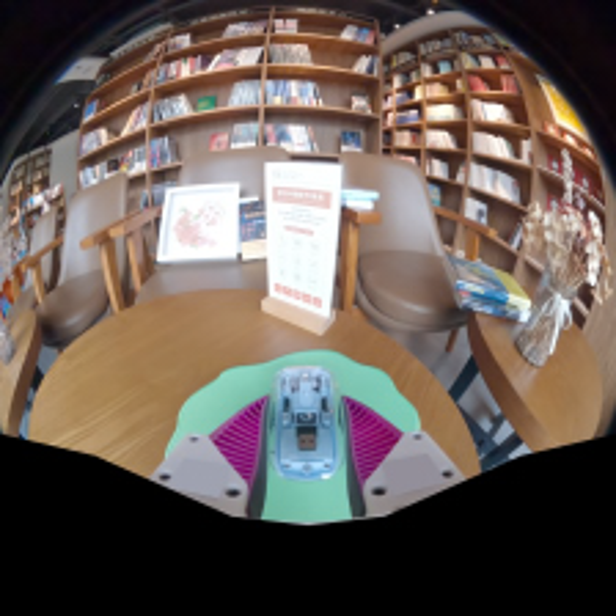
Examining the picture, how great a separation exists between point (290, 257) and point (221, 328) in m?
0.141

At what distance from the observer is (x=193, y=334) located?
31.7 centimetres

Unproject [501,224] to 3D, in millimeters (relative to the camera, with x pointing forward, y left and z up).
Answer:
(1603, -1837, 788)

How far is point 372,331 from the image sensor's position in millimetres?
340

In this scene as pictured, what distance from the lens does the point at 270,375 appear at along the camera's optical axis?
0.874ft

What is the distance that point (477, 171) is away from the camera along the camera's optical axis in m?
1.515

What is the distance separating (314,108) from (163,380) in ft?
6.001

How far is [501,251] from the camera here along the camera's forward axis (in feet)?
5.592

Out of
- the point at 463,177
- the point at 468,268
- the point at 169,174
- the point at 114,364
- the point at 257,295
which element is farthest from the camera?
the point at 463,177

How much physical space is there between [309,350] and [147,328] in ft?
0.840

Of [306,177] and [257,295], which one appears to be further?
[257,295]

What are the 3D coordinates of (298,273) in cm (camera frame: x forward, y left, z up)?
(32.3, 1.3, 4.5)

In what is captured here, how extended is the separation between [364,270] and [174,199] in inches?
28.63

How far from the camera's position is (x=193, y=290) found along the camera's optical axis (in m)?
0.608

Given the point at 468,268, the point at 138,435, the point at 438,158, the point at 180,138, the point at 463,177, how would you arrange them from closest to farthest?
the point at 138,435, the point at 468,268, the point at 180,138, the point at 463,177, the point at 438,158

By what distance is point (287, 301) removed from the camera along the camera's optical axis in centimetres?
35.8

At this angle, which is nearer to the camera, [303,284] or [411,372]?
[411,372]

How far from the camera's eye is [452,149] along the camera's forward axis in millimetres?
1696

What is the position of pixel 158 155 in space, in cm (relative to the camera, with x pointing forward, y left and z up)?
(124.7, 112.5, 113.7)

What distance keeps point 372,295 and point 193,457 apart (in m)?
0.650

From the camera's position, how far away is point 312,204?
263mm

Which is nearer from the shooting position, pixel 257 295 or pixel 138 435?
pixel 138 435

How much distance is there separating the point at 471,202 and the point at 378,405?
7.735 feet
